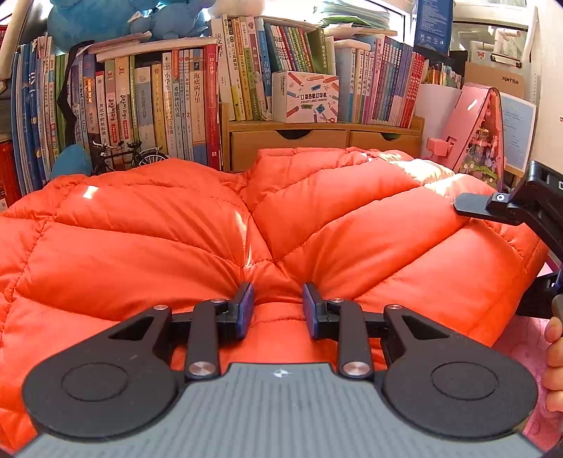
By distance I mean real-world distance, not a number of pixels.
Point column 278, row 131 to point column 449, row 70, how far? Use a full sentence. The Euclidean distance from point column 278, row 131 to point column 449, row 70 measures 49.9 centimetres.
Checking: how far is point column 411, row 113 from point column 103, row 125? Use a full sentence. The estimated distance from point column 103, row 125 to point column 411, row 113 is 67.0 centimetres.
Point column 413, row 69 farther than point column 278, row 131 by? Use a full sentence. Relative to point column 278, row 131, point column 413, row 69 is further back by 7.7 centimetres.
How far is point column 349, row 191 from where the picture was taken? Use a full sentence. The distance between the lens and point column 349, row 191 is 18.9 centimetres.
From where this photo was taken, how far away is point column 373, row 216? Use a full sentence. The camera sees point column 373, row 216 at a depth of 16.7 centimetres.
